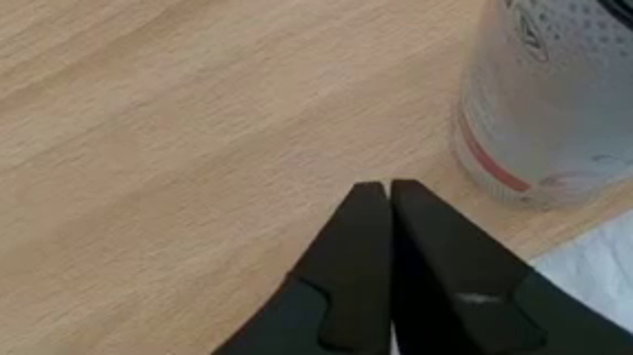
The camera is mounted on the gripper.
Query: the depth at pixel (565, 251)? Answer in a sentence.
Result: In camera coordinates, pixel (565, 251) has a depth of 28.4 cm.
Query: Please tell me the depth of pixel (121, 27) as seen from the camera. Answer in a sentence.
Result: Pixel (121, 27) has a depth from the camera of 26.8 cm.
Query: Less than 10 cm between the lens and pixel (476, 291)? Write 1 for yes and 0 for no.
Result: 1
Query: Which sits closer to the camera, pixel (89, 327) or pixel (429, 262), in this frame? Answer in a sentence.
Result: Between pixel (429, 262) and pixel (89, 327), the nearer to the camera turns out to be pixel (429, 262).
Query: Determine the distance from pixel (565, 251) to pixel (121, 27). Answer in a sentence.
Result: The distance from pixel (565, 251) to pixel (121, 27) is 19.1 cm.
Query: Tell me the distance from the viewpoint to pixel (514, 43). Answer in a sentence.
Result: In camera coordinates, pixel (514, 43) has a depth of 13.4 cm.
